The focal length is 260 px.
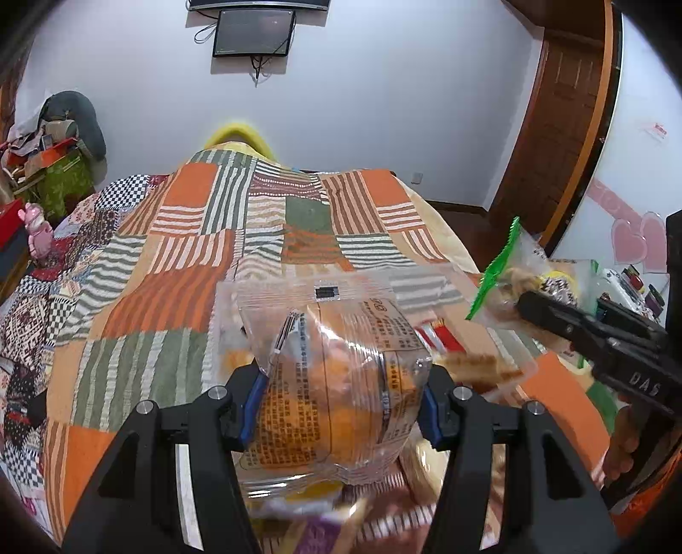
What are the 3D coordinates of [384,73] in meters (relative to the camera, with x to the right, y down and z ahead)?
(0.253, -1.199, 1.198)

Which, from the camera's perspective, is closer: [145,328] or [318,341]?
[318,341]

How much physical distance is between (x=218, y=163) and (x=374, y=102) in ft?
3.788

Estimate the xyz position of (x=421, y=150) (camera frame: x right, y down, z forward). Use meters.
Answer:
(0.564, -0.887, 1.647)

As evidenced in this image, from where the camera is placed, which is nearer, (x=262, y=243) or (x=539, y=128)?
(x=262, y=243)

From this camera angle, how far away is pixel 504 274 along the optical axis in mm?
139

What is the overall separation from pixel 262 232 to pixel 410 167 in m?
1.561

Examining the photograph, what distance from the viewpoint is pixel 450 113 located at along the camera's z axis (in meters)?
1.473

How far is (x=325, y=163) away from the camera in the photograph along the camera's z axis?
1.534 m

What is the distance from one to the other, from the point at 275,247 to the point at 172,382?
0.974 ft

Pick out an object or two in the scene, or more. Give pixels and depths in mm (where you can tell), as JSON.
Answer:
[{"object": "wooden door", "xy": [558, 140]}, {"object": "orange bun", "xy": [336, 375], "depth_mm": 84}, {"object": "clear plastic snack box", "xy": [490, 366]}, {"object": "patchwork quilt", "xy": [192, 264], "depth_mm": 399}]

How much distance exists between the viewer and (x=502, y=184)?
6.261 feet

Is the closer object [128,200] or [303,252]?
[303,252]

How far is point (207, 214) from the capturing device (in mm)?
508

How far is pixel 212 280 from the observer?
343 millimetres

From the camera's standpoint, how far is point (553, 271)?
0.417 feet

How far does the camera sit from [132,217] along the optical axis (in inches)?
17.88

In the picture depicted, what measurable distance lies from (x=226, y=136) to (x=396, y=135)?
3.446 ft
